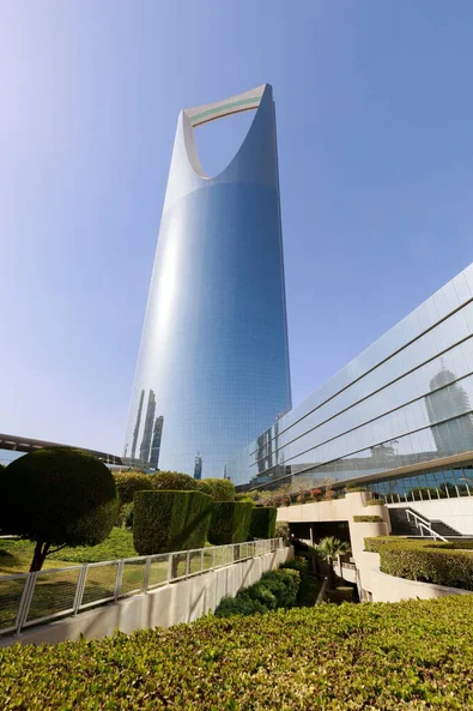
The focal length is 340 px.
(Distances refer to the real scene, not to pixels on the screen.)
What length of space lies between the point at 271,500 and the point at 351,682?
46.6 metres

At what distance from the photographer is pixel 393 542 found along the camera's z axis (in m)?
13.4

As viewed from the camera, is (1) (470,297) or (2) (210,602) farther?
(1) (470,297)

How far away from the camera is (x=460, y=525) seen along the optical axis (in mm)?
21314

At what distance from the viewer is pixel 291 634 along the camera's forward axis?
4120 millimetres

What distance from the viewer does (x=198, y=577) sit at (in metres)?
10.6

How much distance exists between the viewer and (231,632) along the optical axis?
413 cm

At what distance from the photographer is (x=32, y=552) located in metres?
13.8

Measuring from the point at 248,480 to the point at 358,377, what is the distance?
4698 centimetres

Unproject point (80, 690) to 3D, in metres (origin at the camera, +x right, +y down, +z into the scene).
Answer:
(-1.15, 2.48, 2.47)

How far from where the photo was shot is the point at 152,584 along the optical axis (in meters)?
8.08

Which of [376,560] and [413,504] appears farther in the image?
[413,504]

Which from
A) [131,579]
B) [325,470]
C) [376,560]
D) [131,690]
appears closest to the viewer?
[131,690]

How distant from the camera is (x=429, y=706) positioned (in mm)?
2668

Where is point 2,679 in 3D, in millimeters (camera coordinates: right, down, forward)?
(-1798, 2503, 2573)

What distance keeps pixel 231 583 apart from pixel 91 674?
13.1 m

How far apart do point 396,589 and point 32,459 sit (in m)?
11.6

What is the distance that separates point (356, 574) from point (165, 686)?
24797 mm

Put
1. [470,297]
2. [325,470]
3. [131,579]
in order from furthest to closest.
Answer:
[325,470] → [470,297] → [131,579]

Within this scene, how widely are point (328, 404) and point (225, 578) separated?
3069 centimetres

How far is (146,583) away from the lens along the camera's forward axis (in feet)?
25.5

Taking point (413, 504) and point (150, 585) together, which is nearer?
point (150, 585)

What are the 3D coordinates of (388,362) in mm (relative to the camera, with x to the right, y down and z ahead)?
(13859, 797, 30620)
